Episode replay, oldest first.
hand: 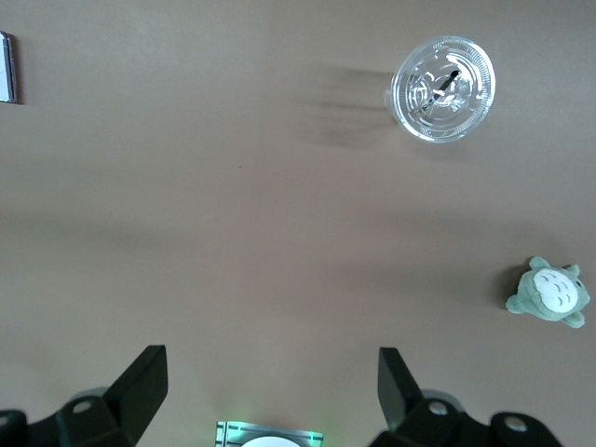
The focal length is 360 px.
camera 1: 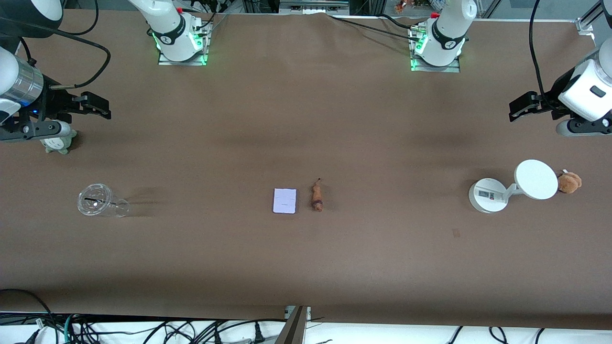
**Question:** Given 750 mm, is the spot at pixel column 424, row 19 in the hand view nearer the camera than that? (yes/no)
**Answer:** Yes

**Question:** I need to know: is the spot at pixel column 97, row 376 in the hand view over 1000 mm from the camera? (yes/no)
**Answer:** No

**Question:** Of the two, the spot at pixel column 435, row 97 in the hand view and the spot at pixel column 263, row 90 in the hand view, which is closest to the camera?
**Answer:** spot at pixel column 435, row 97 in the hand view

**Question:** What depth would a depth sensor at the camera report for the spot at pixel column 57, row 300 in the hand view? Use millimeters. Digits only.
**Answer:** 578

